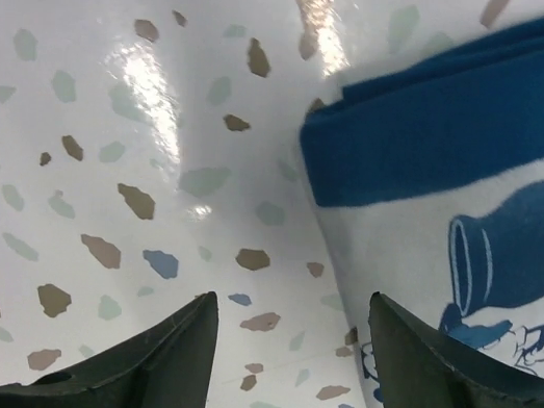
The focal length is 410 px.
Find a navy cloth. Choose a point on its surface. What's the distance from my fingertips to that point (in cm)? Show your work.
Where the fingertips would meet: pixel (292, 301), depth ≈ 14.9 cm
Navy cloth: pixel (515, 97), depth ≈ 14.0 cm
Ahead = object depth − fingertip depth = 14.0 − 14.9 = -0.9 cm
Right of the fingertips ≈ 7.7 cm
Down from the fingertips ≈ -7.1 cm
Straight-line distance = √(ahead² + right² + down²) = √((-0.9)² + 7.7² + (-7.1)²) = 10.5 cm
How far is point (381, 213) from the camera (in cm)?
16.6
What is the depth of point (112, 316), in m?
0.203
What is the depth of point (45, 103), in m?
0.150
